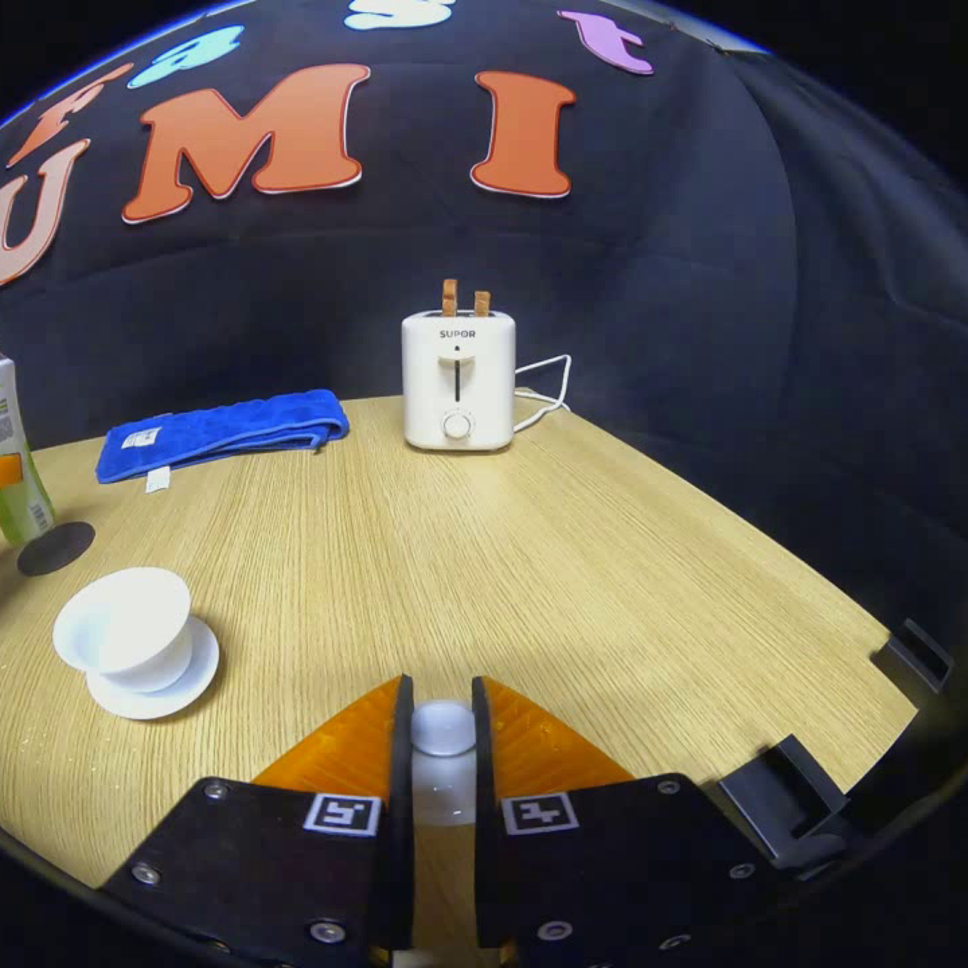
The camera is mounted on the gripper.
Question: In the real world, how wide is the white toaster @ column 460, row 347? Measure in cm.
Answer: Probably around 12.5cm.

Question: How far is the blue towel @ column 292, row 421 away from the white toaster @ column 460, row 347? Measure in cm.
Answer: I'd say 24.2cm.

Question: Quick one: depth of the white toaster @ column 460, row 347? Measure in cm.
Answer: Roughly 42.6cm from the viewpoint.

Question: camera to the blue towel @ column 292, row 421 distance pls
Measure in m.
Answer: Depth: 0.525m.

